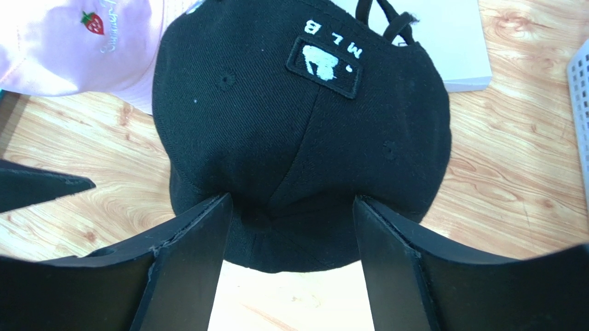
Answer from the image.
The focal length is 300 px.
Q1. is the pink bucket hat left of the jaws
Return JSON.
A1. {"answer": true}

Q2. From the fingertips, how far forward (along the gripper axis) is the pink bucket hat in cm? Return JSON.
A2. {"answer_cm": 12.4}

